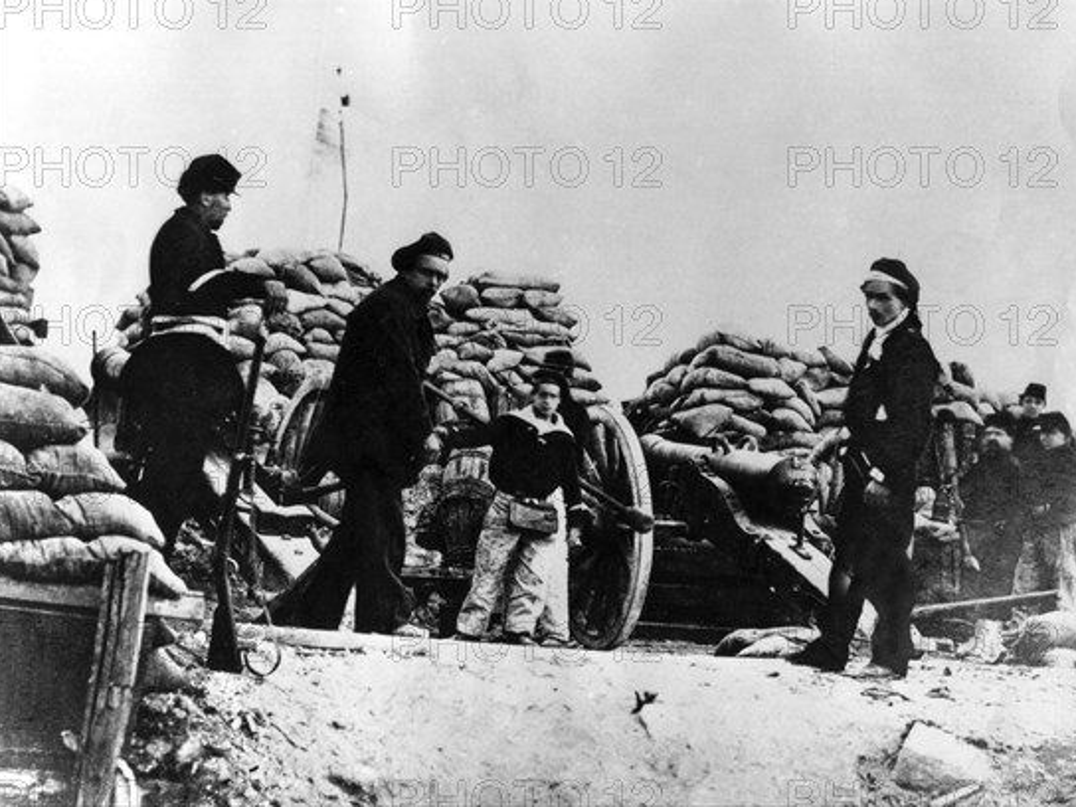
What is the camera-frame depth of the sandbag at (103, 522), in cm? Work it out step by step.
Edge pixels: (57, 508), (157, 524)
True size parallel to the image plane ≈ 35.8 cm
Size in pixels = √((157 − 57)² + (524 − 508)²) = 101 px
Focal length ≈ 1360 px
Distance = focal length × true size / size in pixels = 1360 × 35.8 / 101 = 482.1 cm
